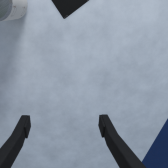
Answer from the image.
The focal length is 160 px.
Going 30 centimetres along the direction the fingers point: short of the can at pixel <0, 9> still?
no
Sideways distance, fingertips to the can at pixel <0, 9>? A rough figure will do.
4 inches left
